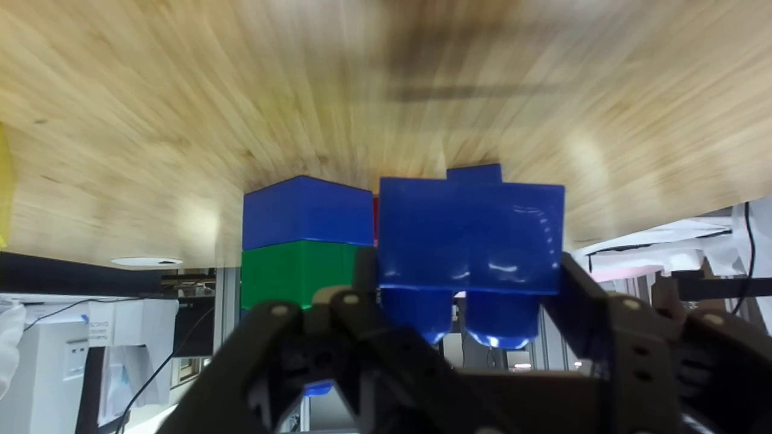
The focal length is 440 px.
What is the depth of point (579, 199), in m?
0.342
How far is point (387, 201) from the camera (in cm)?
14.3
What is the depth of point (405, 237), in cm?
14.1
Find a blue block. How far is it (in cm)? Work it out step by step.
Location: (470, 235)
Opposite edges: (379, 232), (561, 240)
Apparent span = sqrt((561 - 379)^2 + (240 - 232)^2) = 182 px
Real span: about 5.9 cm
Distance from the camera = focal length * real span / apparent span = 440 * 5.9 / 182 = 14.3 cm
